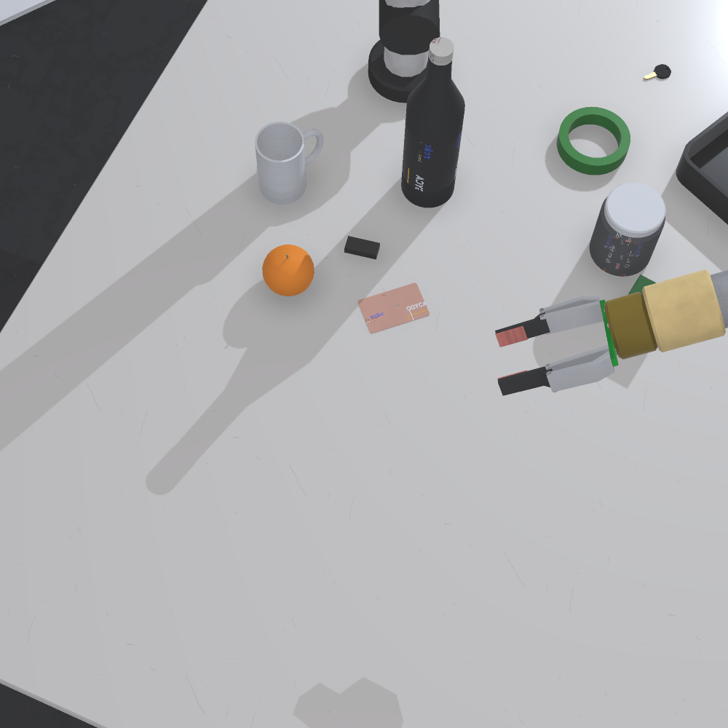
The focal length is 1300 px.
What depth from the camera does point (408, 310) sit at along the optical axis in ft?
5.807

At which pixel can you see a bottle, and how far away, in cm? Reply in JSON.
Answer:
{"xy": [433, 132], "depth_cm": 168.3}

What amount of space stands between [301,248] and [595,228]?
0.400 m

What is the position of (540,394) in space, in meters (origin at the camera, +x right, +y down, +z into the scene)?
(0.233, 0.041, 1.718)

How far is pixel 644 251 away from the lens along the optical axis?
1739mm

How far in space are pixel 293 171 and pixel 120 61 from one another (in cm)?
116.6

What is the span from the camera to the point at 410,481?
65.44 inches

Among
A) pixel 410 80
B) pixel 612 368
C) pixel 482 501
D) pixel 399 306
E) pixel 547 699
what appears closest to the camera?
pixel 612 368

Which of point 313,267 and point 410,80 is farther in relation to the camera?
point 410,80

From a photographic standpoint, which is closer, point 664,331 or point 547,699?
point 664,331

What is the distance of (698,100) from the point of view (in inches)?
76.07

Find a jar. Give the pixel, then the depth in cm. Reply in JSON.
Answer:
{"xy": [627, 229], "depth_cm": 169.8}

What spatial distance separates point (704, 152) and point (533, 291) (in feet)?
1.140

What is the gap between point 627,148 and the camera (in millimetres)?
1863

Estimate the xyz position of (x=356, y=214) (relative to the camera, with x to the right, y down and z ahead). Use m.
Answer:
(-0.011, -0.211, 1.837)

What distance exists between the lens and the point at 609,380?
1.729 m

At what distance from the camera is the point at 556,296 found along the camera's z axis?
178.3cm

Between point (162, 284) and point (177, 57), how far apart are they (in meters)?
0.389

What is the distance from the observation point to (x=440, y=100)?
1650 millimetres
